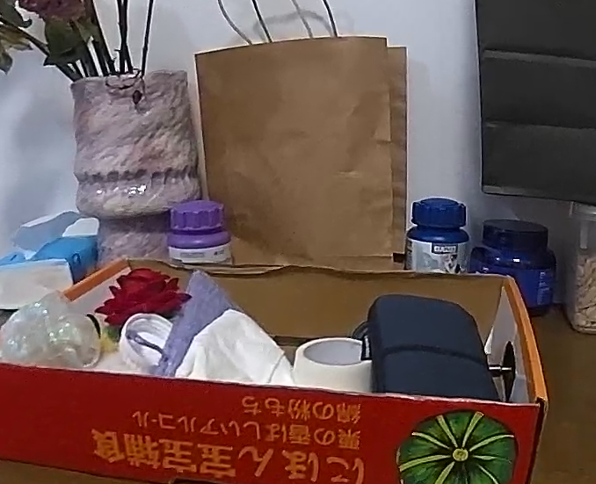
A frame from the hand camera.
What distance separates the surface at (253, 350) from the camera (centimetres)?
Approximately 41.3 centimetres.

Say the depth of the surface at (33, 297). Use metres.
About 0.652 metres from the camera.

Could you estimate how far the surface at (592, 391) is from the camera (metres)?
0.447 metres from the camera.

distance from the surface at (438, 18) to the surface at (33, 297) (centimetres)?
About 50.9 centimetres, straight-line.

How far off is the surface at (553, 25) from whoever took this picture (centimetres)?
Depth: 51.2 centimetres.

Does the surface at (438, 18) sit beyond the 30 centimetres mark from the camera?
Yes

